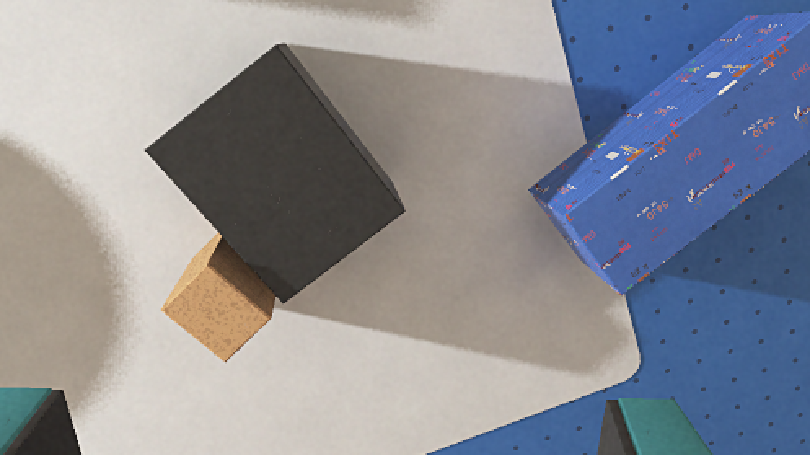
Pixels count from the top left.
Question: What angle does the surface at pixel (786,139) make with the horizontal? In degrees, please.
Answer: Around 0 degrees.

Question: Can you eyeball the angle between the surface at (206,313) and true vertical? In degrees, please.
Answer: Around 90 degrees.

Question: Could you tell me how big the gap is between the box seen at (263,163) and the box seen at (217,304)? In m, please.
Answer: Around 0.005 meters.

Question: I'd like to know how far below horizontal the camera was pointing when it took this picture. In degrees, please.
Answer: Around 74 degrees.

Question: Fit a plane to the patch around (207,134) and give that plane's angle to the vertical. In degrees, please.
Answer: Around 90 degrees.

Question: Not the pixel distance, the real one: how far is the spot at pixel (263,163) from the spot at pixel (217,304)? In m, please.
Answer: Around 0.060 meters.

